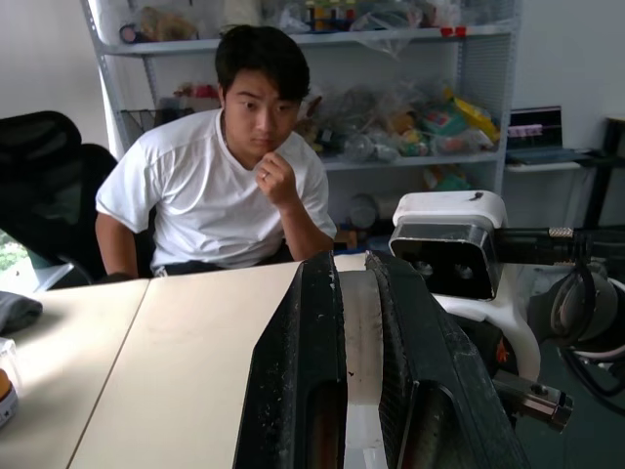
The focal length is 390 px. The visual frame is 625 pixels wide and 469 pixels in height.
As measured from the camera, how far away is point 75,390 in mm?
407

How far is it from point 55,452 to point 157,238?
0.711 meters

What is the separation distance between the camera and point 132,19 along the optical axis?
1.337 meters

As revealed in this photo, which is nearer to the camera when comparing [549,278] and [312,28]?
[549,278]

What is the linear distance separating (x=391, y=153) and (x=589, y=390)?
1.300 metres

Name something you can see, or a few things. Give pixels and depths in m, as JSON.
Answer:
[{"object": "white T-shirt", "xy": [210, 191], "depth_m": 0.903}]

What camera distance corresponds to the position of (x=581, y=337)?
26.3 cm

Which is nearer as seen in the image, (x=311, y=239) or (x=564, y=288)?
(x=564, y=288)

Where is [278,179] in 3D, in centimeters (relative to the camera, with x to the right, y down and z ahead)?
(-7.1, -12.3, 82.4)

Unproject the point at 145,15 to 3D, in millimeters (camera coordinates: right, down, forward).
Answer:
(-593, -789, 1348)

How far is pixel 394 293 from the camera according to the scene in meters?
0.076

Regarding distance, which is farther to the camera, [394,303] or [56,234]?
[56,234]

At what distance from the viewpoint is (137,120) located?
1.518 m

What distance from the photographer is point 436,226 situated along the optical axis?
0.520 ft

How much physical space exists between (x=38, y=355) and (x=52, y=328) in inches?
2.18

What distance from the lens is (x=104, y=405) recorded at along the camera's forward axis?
388mm

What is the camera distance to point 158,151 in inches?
33.54

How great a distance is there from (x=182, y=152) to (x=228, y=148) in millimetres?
102
